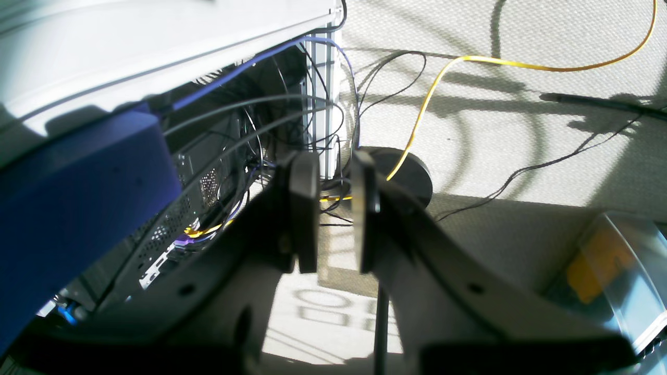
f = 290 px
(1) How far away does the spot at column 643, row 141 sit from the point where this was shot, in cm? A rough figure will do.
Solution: 55 centimeters
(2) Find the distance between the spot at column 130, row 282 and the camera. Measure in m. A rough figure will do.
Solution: 0.40 meters
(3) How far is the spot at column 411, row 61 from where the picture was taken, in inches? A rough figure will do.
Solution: 22 inches
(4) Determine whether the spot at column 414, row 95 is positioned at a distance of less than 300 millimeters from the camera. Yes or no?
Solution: No
